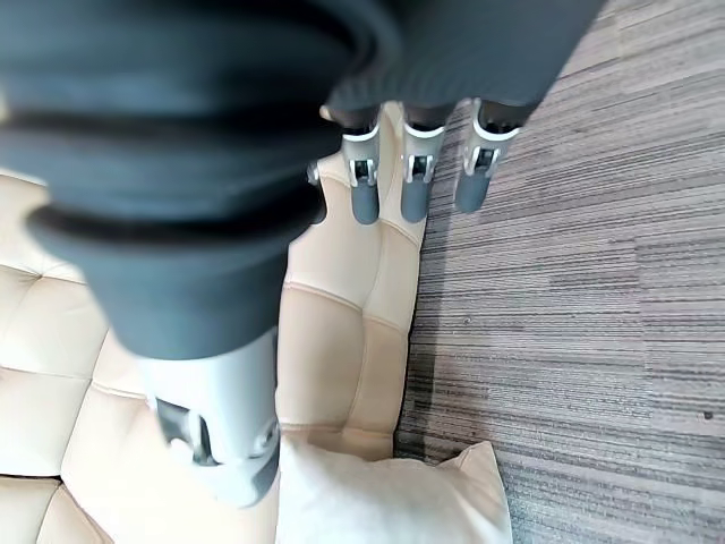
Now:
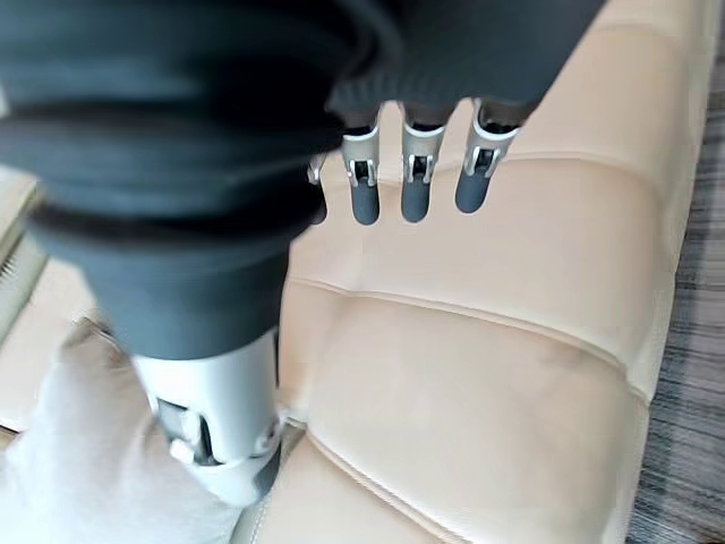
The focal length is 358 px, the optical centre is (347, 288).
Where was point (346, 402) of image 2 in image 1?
hidden
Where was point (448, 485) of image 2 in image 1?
hidden
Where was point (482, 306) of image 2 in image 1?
hidden
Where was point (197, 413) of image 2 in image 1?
on the gripper
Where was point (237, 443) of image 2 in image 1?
on the gripper
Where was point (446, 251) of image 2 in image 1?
hidden
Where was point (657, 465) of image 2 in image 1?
[428, 371]
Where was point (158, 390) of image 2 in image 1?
on the gripper
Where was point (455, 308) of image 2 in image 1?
hidden
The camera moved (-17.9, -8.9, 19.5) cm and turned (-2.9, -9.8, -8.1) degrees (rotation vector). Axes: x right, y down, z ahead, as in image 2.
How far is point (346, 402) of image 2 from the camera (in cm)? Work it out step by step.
Match in image 1: hidden, so can't triangulate
Depth by eye ≈ 42.4 cm
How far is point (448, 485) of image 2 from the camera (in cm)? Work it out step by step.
Match in image 1: hidden, so can't triangulate
Depth by eye ≈ 31.8 cm
